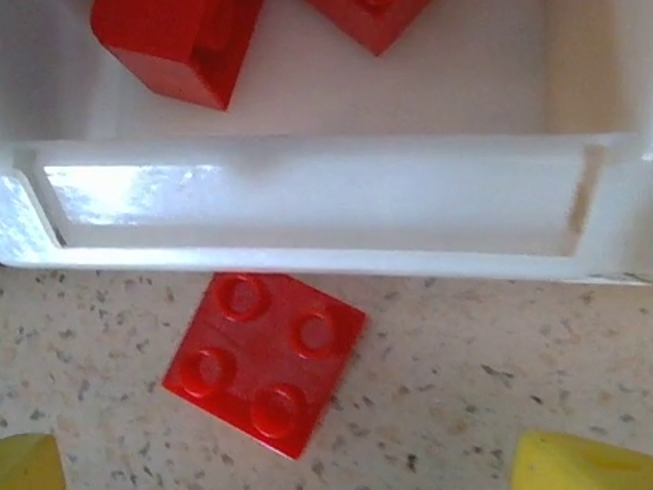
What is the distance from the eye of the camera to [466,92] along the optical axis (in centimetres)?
14.2

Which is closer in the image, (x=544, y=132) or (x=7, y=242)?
(x=7, y=242)

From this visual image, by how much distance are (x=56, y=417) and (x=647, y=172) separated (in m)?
0.13

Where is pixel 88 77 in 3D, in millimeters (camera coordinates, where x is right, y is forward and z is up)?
(-49, 125, 34)

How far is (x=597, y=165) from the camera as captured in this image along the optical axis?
0.10m

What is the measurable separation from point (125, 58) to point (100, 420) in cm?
8.3

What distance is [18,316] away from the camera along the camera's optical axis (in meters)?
0.15

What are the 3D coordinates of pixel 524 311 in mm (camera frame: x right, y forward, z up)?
(42, 137, -14)

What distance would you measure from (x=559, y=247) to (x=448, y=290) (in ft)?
0.13

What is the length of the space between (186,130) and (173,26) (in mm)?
33

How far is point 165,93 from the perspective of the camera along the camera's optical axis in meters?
0.14

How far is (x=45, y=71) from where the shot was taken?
0.11 metres

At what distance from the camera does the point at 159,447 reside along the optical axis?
0.14 m

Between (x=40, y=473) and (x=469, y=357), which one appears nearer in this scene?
(x=40, y=473)

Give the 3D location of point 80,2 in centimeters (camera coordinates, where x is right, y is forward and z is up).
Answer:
(-5.0, 12.2, 4.9)

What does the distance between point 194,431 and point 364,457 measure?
0.04 meters

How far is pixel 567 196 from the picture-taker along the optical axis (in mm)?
98

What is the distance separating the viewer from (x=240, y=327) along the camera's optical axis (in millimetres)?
123

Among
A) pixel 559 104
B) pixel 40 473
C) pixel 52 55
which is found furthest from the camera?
pixel 559 104

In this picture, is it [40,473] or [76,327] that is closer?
[40,473]

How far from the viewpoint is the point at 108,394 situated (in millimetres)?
145

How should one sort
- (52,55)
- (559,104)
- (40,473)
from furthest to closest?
(559,104)
(52,55)
(40,473)
